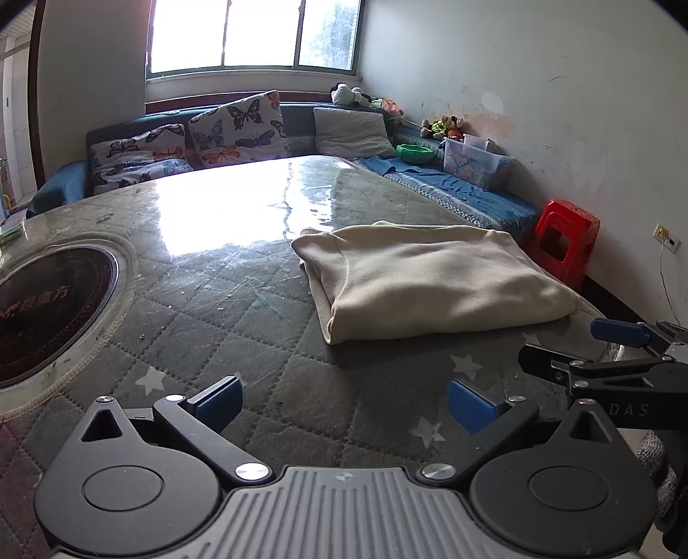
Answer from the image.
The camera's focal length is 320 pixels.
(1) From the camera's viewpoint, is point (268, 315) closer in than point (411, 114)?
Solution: Yes
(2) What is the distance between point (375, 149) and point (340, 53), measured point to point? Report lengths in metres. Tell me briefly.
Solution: Straight-line distance, point (375, 149) to point (340, 53): 1.51 m.
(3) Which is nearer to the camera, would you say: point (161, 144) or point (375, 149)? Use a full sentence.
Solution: The nearer to the camera, of point (161, 144) and point (375, 149), is point (161, 144).
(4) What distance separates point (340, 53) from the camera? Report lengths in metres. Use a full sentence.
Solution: From the viewpoint of this photo, point (340, 53) is 2.51 m away.
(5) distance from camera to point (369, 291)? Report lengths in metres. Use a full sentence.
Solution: In this image, the depth of point (369, 291) is roughly 0.23 m.
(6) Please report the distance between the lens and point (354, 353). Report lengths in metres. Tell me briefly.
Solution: The camera's distance to point (354, 353) comes out to 0.23 m.
